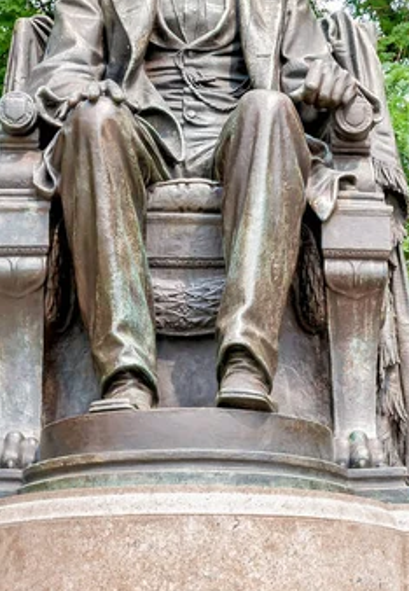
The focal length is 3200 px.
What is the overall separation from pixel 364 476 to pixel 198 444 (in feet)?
3.90

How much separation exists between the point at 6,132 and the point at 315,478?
1915 mm

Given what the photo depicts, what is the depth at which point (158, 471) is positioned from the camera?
9288 millimetres

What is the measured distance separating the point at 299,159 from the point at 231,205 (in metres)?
0.29

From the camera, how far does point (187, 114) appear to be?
37.8ft

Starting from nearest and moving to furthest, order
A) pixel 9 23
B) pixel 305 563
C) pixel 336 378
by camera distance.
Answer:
pixel 305 563 < pixel 336 378 < pixel 9 23

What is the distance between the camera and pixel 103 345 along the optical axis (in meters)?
10.0

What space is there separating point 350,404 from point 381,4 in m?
11.3

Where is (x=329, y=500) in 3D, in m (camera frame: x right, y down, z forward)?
(0.37, 0.60, 9.39)

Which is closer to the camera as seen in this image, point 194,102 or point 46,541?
point 46,541

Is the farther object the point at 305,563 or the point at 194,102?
the point at 194,102

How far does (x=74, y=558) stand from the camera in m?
9.06

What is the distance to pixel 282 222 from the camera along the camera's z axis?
33.7ft

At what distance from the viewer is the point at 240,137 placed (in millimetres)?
10357

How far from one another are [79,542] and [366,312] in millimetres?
2038

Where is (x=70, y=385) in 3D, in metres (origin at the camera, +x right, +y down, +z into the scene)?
(-0.45, 0.31, 10.85)

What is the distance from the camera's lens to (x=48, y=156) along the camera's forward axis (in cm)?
1059

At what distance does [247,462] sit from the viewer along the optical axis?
30.7 ft

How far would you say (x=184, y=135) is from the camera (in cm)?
1137

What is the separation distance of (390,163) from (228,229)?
123cm

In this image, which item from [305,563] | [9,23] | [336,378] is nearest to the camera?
[305,563]

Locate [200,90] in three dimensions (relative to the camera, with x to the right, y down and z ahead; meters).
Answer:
(-0.02, -0.75, 11.65)

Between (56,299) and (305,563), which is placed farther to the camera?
(56,299)
